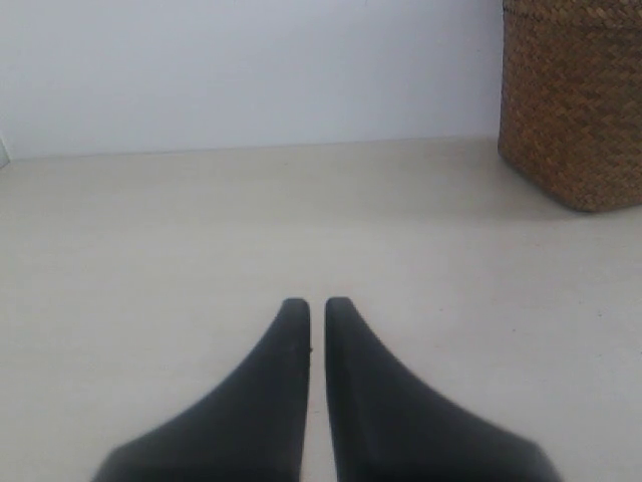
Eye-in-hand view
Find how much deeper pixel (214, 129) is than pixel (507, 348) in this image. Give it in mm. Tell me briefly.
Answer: The distance from the camera to pixel (214, 129) exceeds that to pixel (507, 348) by 340 millimeters.
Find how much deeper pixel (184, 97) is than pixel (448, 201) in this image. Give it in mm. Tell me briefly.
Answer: The distance from the camera to pixel (184, 97) exceeds that to pixel (448, 201) by 139 millimeters.
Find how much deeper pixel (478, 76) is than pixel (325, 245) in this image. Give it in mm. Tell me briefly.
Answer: The distance from the camera to pixel (478, 76) exceeds that to pixel (325, 245) by 160 millimeters.
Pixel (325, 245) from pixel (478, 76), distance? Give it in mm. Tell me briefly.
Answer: The distance separating pixel (325, 245) and pixel (478, 76) is roughly 326 millimeters.
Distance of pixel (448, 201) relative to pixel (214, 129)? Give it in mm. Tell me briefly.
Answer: The direct distance between pixel (214, 129) and pixel (448, 201) works out to 343 millimeters.
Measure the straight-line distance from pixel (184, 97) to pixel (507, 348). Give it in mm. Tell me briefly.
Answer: Between pixel (184, 97) and pixel (507, 348), the distance is 511 millimeters.
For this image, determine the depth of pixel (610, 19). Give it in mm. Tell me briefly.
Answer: Relative to the camera, pixel (610, 19) sits at a depth of 386 millimeters.
